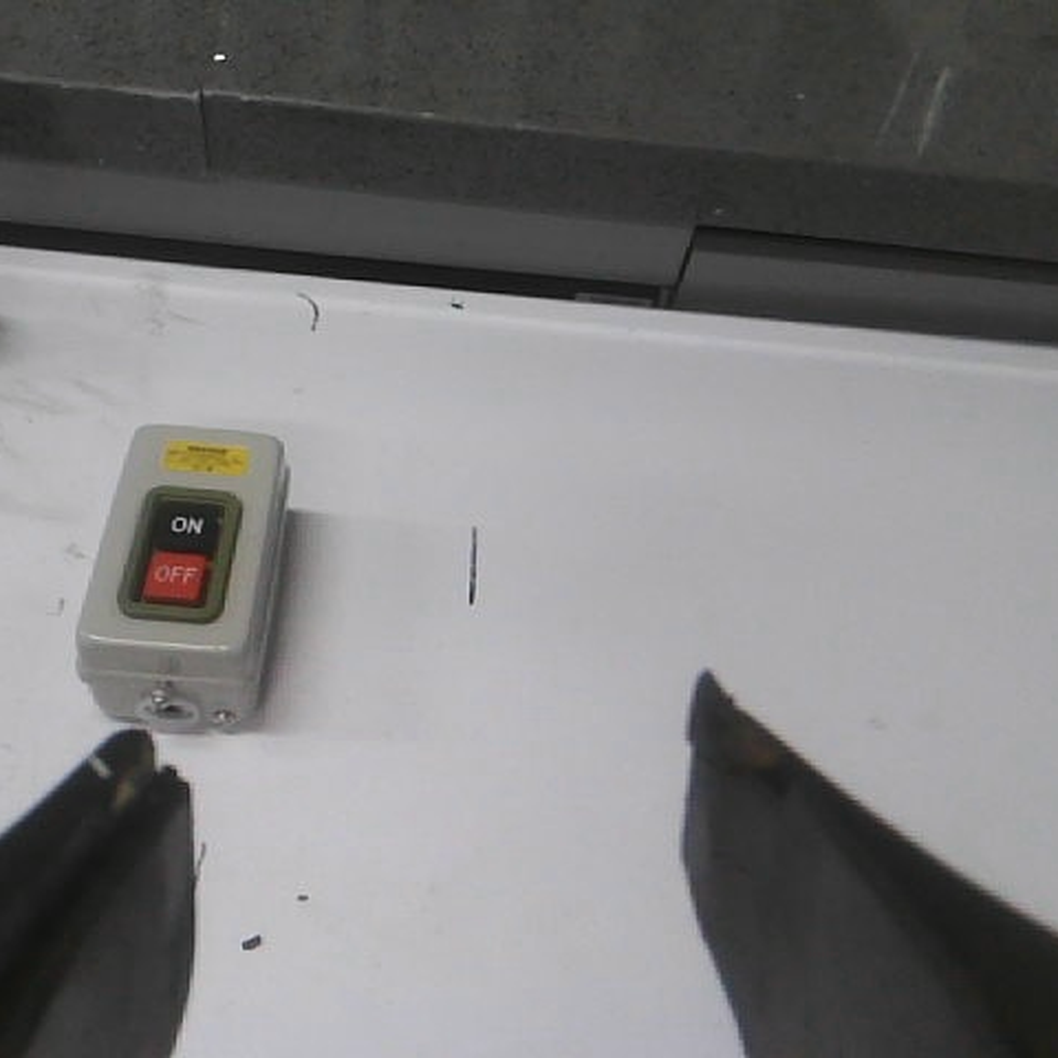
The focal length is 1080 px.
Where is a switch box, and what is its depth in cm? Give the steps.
Location: (179, 605)
Edge pixels: (96, 565), (274, 591)
Size in the image = sqrt((274 - 96)^2 + (591 - 565)^2) = 180 px
Actual size: about 5.9 cm
Depth = focal length * actual size / size in the image = 1080 * 5.9 / 180 = 35.4 cm
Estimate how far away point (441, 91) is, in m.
0.467
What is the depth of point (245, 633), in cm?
34.3
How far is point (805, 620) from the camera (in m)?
0.423
